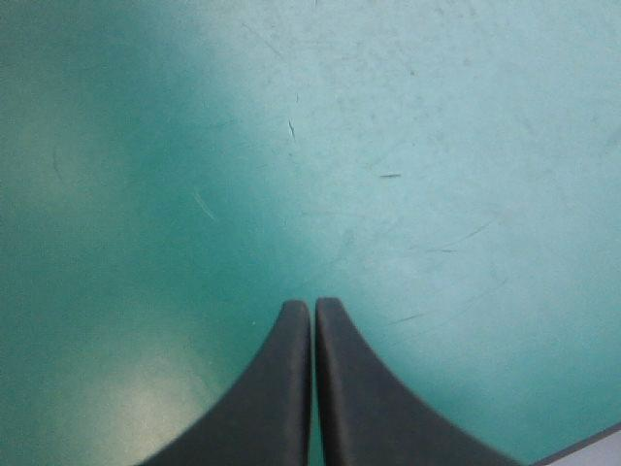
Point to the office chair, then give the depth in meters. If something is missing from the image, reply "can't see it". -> can't see it
Could you estimate how far the point at (606, 255) is from the camera? No need to be exact. -> Around 0.22 meters.
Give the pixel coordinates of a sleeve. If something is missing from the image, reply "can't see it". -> can't see it
Tell me how far into the scene the teal-green cover near (437, 146) sits, measured from the camera. No need to be exact. If something is missing from the image, reply "can't see it". -> Maybe 0.23 meters.
